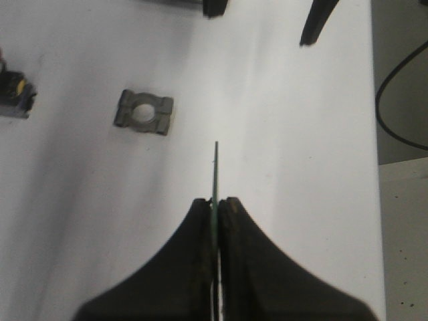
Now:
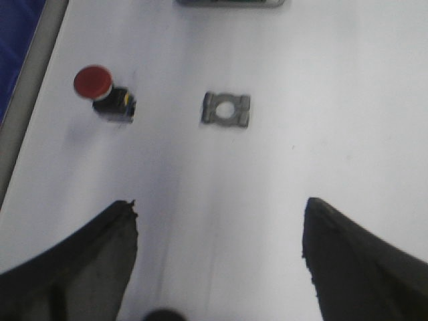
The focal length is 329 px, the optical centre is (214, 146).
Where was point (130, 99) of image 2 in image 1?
[28, 89]
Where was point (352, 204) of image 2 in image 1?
[272, 227]
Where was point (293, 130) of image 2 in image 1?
[217, 141]
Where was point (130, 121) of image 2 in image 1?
[25, 117]
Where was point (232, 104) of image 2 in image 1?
[152, 107]
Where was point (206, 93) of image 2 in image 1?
[124, 91]
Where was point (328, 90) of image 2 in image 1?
[257, 102]
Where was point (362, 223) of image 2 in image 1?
[280, 247]
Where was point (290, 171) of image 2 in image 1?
[210, 187]
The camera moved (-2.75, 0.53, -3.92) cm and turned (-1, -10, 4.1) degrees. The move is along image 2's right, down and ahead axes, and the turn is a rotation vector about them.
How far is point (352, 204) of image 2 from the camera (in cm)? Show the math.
Same point in image 1: (272, 227)
Lens distortion: small
With the camera's turn undone = (272, 227) rotated by (1, 10, -4.1) degrees = (339, 218)
Shift in y = 218 - 204 = 14 px
Pixels from centre = 218 - 146 = 72 px
Depth = (focal length * move down - pixels from centre * move ahead) / shift = (329 * 0.53 - 72 * (-3.92)) / 14 = (174.37 - (-282.24)) / 14 = 456.61 / 14 = 32.6 cm
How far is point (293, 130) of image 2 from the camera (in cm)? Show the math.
Same point in image 1: (217, 141)
Lens distortion: small
With the camera's turn undone = (217, 141) rotated by (1, 10, -4.1) degrees = (274, 133)
Shift in x = 274 - 293 = -19 px
Pixels from centre = 274 - 214 = 60 px
Depth = (focal length * move right - pixels from centre * move ahead) / shift = (329 * (-2.75) - 60 * (-3.92)) / (-19) = (-904.75 - (-235.2)) / (-19) = -669.55 / (-19) = 35.2 cm
